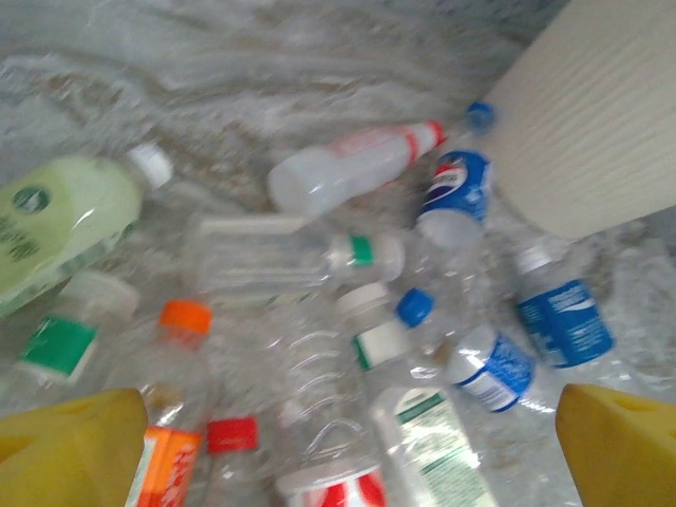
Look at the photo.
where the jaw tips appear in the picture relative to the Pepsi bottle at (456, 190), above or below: below
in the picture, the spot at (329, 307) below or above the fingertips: above
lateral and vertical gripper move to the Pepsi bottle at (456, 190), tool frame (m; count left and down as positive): [-0.097, 0.037]
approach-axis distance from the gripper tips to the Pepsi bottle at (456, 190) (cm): 29.3
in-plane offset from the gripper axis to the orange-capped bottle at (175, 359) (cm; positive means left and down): [10.2, 9.0]
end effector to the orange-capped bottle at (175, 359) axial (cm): 12.4
